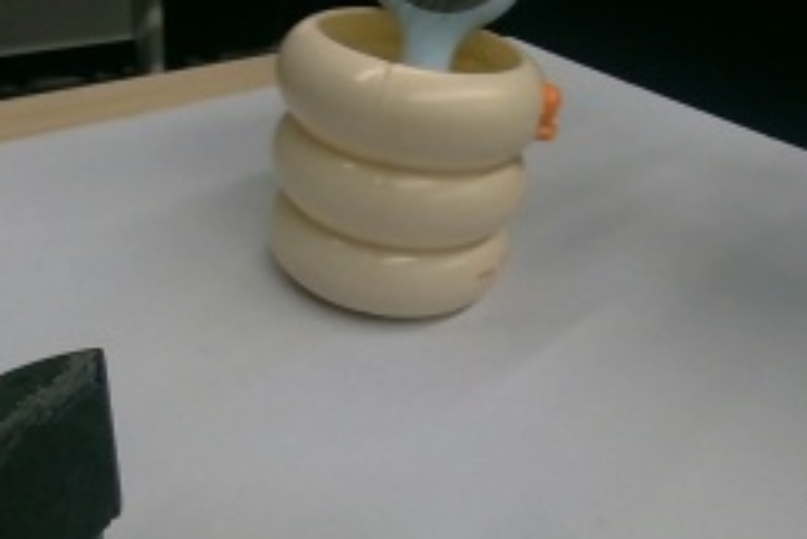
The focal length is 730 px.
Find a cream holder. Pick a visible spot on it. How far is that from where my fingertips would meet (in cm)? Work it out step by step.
Where the fingertips would meet: pixel (467, 376), depth ≈ 11.4 cm
Cream holder: pixel (403, 138), depth ≈ 24.5 cm
Ahead = object depth − fingertip depth = 24.5 − 11.4 = 13.1 cm
Right of the fingertips ≈ -1.0 cm
Down from the fingertips ≈ -7.1 cm
Total distance = √(ahead² + right² + down²) = √(13.1² + (-1.0)² + (-7.1)²) = 14.9 cm
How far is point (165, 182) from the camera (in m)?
0.356
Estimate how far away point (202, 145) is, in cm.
39.5
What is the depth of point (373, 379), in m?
0.267
